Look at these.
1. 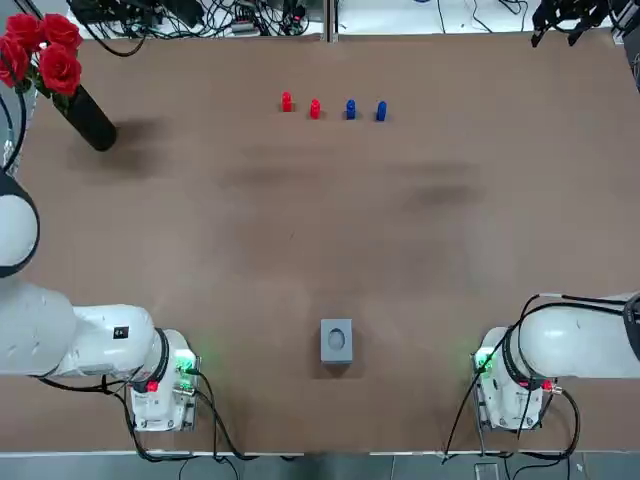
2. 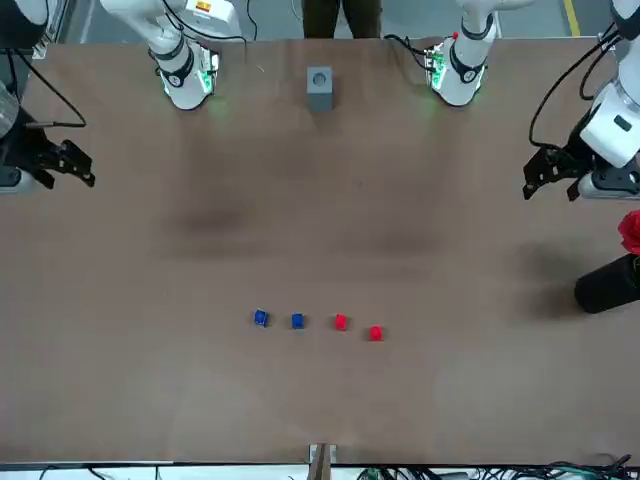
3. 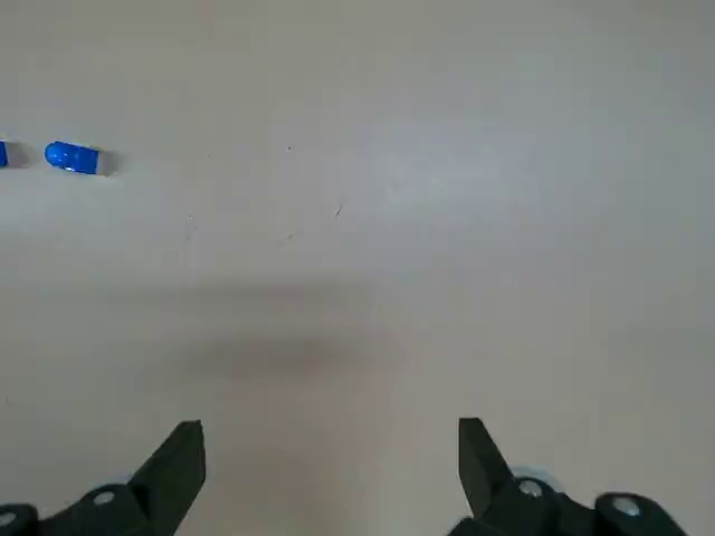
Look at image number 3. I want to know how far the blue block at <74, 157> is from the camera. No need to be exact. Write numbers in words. nineteen inches
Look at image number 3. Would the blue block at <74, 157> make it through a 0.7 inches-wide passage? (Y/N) N
